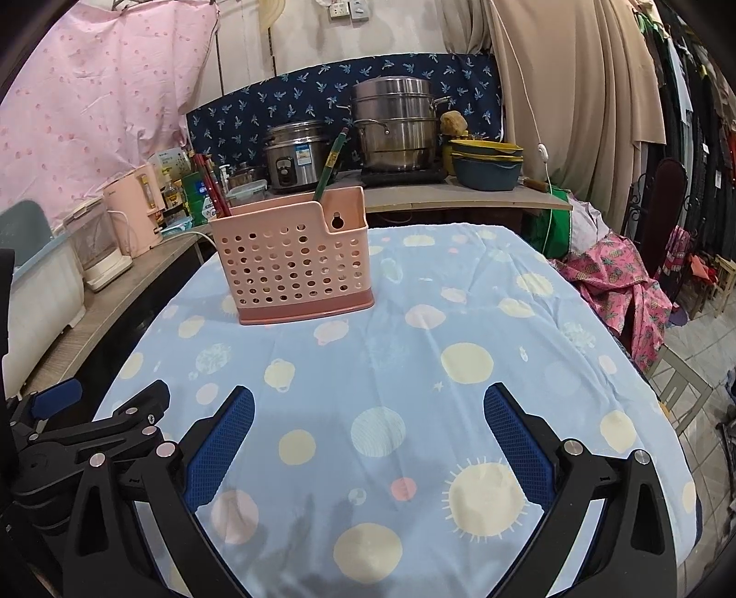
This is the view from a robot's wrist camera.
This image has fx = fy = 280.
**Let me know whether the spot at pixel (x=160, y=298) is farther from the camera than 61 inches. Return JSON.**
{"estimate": false}

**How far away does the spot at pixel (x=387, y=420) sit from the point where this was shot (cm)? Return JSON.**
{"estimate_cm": 23.1}

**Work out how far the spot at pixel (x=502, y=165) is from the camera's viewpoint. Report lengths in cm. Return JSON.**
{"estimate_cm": 67.4}

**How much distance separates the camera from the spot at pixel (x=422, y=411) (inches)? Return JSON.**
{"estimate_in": 9.2}

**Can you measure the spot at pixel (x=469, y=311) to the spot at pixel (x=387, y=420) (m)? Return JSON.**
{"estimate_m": 0.175}

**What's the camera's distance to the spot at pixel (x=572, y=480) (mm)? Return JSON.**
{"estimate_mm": 47}

